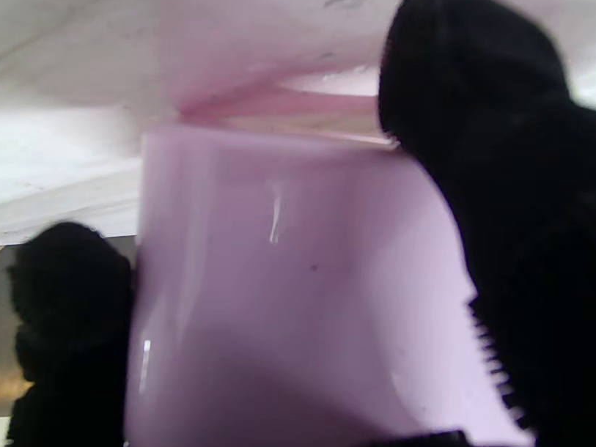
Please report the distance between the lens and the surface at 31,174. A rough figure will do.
19 centimeters.
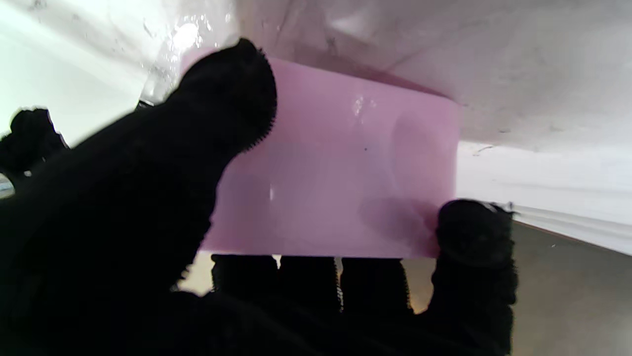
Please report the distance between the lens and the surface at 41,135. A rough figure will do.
23 centimeters.
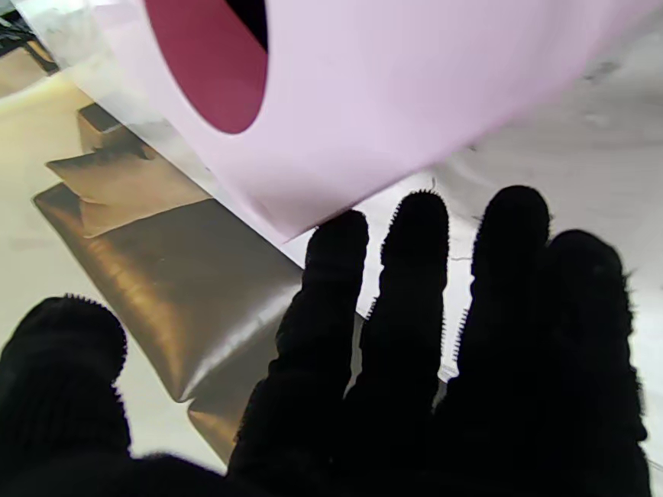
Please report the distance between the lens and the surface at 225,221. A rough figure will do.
54 centimeters.
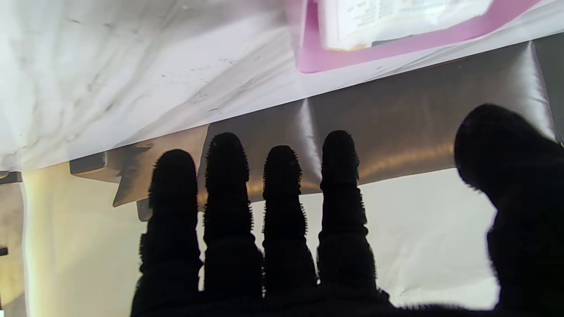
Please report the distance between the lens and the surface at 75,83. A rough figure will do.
24 centimeters.
